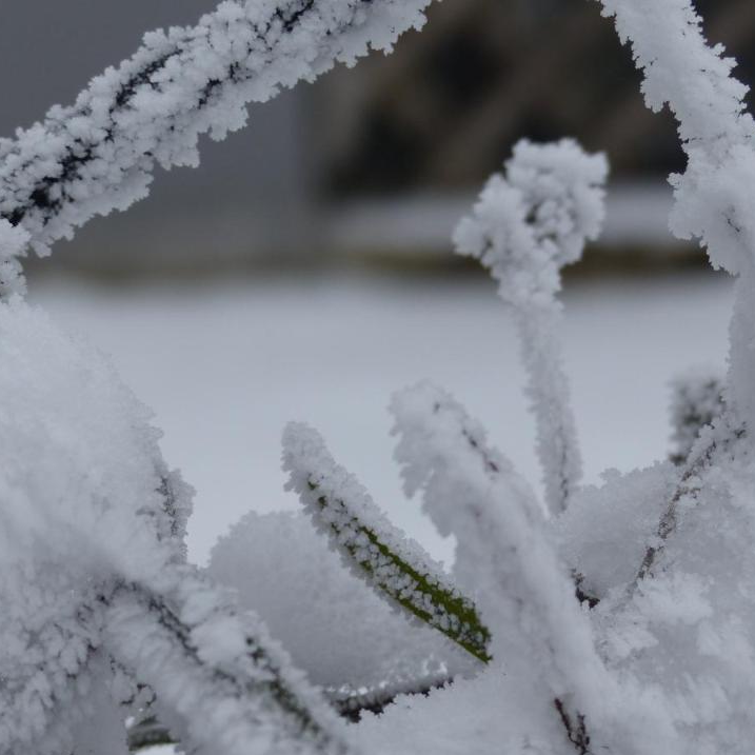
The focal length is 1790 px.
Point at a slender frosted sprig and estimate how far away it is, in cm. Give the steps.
Pixel: (531, 279)
Edge pixels: (533, 143), (553, 512)
Span in pixels = √((553 - 533)² + (512 - 143)²) = 370 px
Physical span ≈ 4.0 cm
Distance from the camera = focal length × physical span / span in pixels = 1790 × 4.0 / 370 = 19.4 cm
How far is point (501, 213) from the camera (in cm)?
19.2
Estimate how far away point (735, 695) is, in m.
0.150
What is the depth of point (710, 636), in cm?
15.1
